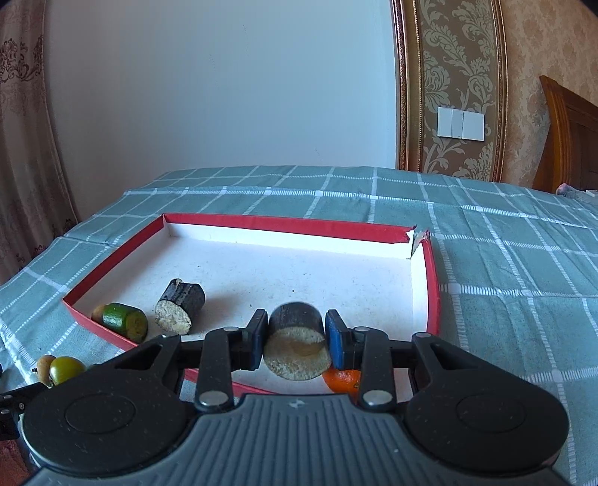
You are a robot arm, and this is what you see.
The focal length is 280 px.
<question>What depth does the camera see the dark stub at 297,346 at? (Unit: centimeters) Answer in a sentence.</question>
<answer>The camera is separated from the dark stub at 297,346 by 12 cm.</answer>
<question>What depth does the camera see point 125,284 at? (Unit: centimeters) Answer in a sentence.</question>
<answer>The camera is separated from point 125,284 by 28 cm.</answer>
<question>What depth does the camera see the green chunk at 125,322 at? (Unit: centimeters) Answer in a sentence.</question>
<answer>The camera is separated from the green chunk at 125,322 by 19 cm.</answer>
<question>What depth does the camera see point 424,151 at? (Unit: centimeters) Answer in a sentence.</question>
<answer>The camera is separated from point 424,151 by 73 cm.</answer>
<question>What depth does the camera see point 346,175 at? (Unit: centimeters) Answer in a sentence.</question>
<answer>The camera is separated from point 346,175 by 54 cm.</answer>
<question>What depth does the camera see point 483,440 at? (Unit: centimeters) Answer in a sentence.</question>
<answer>The camera is separated from point 483,440 by 4 cm.</answer>
